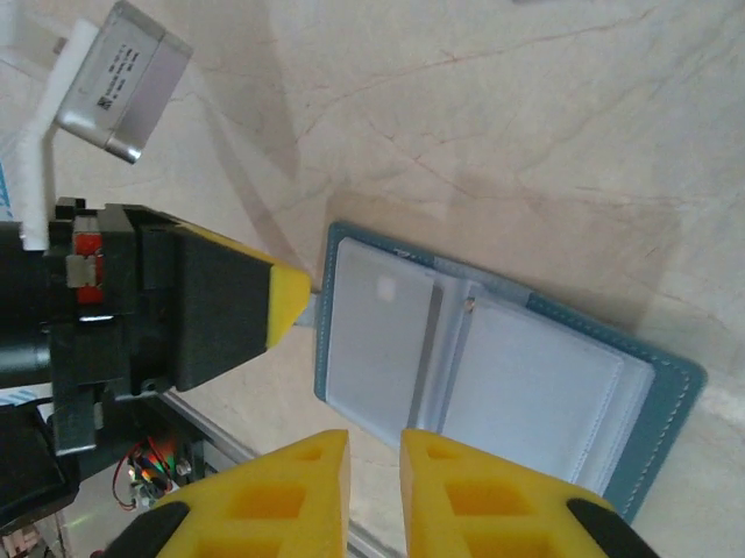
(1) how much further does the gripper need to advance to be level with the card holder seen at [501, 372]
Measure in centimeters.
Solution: Around 6.7 centimeters forward.
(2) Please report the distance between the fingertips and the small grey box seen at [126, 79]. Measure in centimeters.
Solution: Around 13.3 centimeters to the small grey box seen at [126, 79].
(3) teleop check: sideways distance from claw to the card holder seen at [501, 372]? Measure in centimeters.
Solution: Around 4.7 centimeters to the right.
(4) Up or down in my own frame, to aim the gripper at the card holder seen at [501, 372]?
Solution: For pointing at the card holder seen at [501, 372], the required vertical shift in the gripper's frame is down.
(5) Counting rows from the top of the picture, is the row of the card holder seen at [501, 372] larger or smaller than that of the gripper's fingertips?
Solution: The row number is smaller for the card holder seen at [501, 372].
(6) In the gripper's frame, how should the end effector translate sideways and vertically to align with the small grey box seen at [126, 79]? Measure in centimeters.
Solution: The alignment correction needed for the small grey box seen at [126, 79] in the gripper frame is 7.7 centimeters to the left and 6.6 centimeters up.
